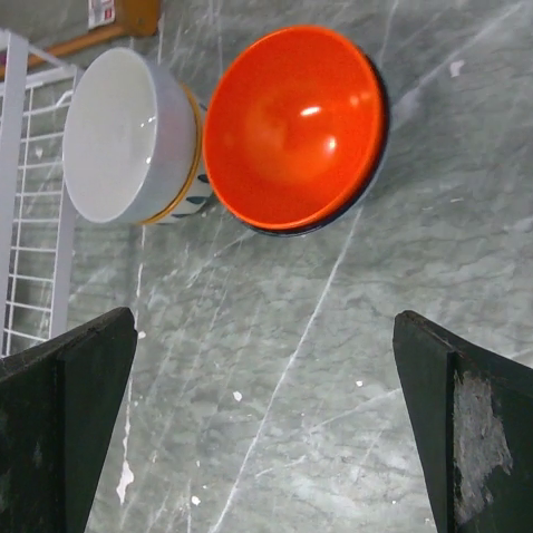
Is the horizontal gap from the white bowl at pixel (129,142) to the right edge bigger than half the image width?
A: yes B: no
A: yes
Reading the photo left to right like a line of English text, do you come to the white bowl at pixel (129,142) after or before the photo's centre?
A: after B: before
B: before
